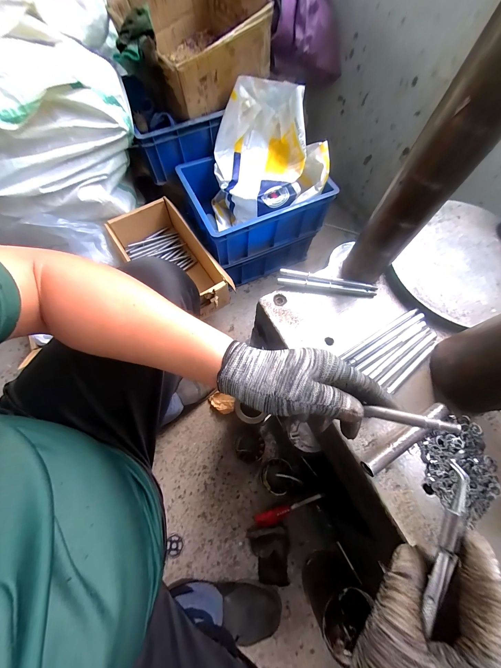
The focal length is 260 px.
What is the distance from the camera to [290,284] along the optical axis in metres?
0.423

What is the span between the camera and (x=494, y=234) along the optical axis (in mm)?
459

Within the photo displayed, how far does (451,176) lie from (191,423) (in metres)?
0.752

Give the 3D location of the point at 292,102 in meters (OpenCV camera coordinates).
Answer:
(0.111, -0.614, 0.682)

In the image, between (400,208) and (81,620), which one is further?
(400,208)

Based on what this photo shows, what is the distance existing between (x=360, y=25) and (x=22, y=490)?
1.304 m

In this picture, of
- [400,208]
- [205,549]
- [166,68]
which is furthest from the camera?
[205,549]

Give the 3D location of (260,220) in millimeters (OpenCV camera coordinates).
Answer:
(27, -305, 688)

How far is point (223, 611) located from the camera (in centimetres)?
54.7

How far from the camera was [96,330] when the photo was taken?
0.281 meters

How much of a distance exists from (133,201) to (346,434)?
36.13 inches

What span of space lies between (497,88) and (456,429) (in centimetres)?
25.9

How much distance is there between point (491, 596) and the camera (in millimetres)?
157

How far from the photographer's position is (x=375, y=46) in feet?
2.532

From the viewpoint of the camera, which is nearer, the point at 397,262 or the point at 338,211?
the point at 397,262

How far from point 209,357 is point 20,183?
2.214ft

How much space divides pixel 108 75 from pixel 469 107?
2.437ft

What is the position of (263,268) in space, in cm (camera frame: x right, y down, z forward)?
(4.5, -23.6, 92.6)

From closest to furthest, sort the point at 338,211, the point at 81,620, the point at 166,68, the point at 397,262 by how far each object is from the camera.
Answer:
1. the point at 81,620
2. the point at 397,262
3. the point at 166,68
4. the point at 338,211

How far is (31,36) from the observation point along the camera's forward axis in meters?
0.498

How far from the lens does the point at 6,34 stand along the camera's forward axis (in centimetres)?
47.4

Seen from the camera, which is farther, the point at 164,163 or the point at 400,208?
the point at 164,163

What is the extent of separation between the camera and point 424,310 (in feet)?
1.329
